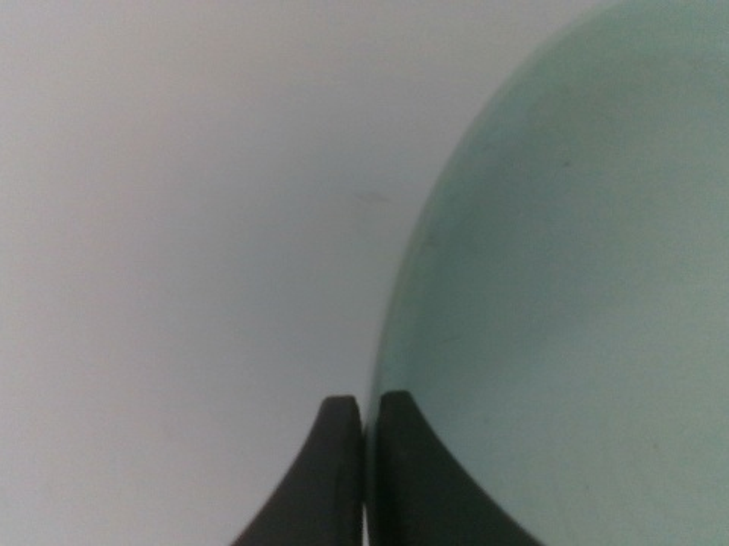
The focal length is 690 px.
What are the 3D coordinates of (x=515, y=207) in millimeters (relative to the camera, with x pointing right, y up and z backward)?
(38, 17, -175)

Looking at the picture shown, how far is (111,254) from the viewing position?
229 mm

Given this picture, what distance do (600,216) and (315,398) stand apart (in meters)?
0.109

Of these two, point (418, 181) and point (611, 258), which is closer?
point (611, 258)

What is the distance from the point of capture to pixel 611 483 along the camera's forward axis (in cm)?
17.6

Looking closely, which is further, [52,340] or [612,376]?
[52,340]

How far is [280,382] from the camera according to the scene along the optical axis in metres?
0.230

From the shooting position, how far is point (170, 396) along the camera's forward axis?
227 mm

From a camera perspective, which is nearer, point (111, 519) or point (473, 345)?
point (473, 345)

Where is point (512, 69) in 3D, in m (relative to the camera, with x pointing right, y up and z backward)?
(0.053, 0.073, -0.245)

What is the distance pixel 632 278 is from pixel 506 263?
36 mm

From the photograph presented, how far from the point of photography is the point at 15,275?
0.225m

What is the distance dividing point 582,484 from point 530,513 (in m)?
0.016

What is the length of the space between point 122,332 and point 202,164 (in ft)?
0.205

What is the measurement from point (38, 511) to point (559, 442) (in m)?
0.163

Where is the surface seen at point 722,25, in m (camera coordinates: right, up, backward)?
(0.102, 0.071, -0.199)

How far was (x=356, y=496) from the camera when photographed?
93mm

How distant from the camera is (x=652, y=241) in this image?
18.4 cm

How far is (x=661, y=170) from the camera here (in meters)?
0.186

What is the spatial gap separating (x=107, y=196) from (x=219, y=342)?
2.44 inches

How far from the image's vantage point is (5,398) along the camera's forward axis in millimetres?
221
